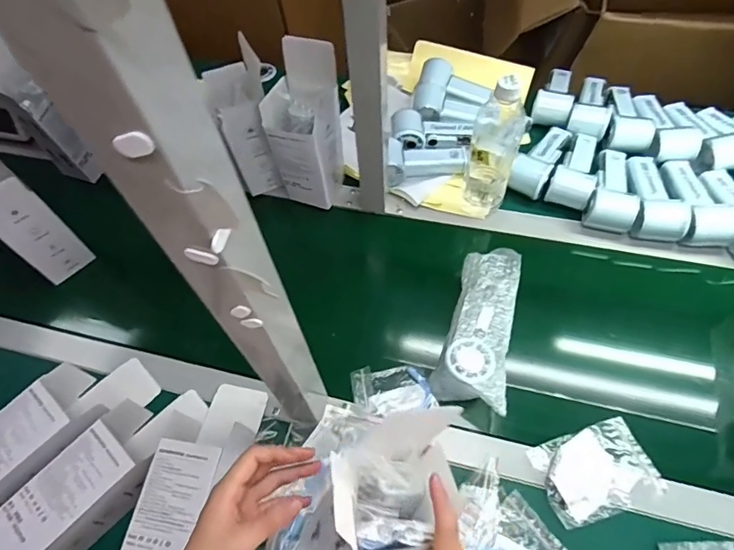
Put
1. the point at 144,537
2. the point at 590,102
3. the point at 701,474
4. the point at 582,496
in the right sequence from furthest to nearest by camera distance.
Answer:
the point at 590,102, the point at 701,474, the point at 582,496, the point at 144,537

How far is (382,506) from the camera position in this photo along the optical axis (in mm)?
380

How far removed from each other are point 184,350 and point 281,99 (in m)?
0.592

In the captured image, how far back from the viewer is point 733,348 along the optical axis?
0.613 metres

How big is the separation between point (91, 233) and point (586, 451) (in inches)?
30.62

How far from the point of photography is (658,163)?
2.349ft

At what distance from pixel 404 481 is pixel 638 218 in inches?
19.91

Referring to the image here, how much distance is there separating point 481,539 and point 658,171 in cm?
58.4

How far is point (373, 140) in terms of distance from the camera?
60.0 centimetres

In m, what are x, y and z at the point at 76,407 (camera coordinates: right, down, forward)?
(-0.377, 0.172, 0.581)

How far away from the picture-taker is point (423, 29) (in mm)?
1663

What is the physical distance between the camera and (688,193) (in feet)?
2.227

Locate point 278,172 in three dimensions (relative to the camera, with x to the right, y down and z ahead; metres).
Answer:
(-0.137, -0.157, 0.692)

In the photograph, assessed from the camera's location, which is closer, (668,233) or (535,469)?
(535,469)

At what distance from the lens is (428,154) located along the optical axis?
72.8 cm

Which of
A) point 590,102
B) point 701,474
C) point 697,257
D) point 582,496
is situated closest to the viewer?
point 582,496

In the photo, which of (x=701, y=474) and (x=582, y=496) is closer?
(x=582, y=496)

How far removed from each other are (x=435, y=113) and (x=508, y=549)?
2.039 ft

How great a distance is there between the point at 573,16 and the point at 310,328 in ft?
3.250

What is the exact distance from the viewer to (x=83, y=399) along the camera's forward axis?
58.5cm

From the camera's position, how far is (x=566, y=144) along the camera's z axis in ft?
2.453

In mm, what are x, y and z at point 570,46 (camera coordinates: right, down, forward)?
(510, -574, 1160)

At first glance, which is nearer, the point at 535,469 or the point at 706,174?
the point at 535,469
